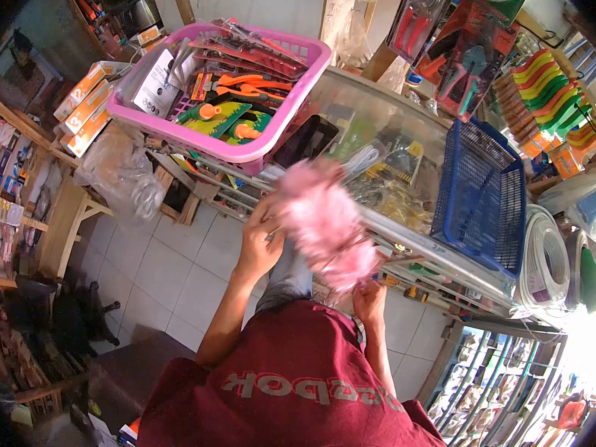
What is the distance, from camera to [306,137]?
1.716ft

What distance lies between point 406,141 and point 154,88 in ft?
2.252

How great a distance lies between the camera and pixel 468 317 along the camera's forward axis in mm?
1077

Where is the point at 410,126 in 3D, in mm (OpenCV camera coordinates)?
(444, -383, 761)

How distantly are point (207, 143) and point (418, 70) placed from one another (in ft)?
1.647

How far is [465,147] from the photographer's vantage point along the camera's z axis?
43.7 centimetres

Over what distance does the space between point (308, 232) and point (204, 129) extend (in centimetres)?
26.1

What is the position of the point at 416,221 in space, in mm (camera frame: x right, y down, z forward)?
(330, -5, 575)

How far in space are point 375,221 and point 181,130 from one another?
14.47 inches

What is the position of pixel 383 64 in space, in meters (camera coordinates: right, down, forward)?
(0.235, -0.440, 0.488)

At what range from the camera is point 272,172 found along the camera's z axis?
436mm

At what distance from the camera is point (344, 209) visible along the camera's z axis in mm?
307

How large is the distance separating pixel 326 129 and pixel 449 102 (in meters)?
0.323

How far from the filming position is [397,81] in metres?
0.604

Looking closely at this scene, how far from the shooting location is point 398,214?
57.5 cm

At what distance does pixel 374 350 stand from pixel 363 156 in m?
0.386

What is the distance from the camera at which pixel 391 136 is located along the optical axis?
0.616 m

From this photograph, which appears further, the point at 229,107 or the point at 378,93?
the point at 378,93

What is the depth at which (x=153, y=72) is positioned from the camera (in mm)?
326
